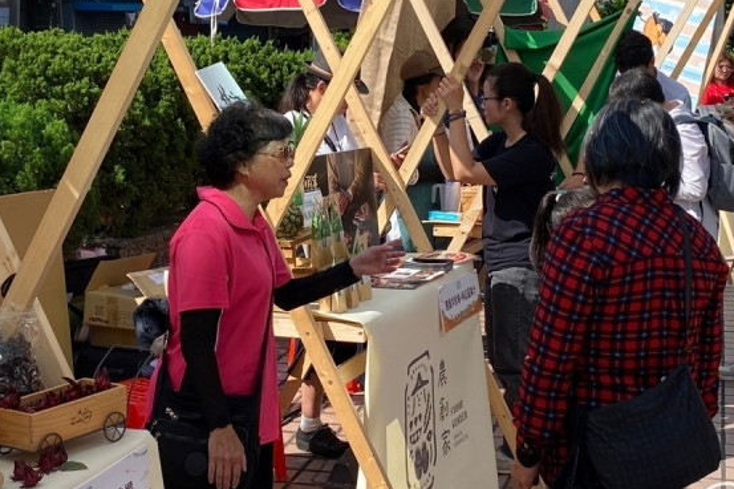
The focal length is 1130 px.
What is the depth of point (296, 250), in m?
4.012
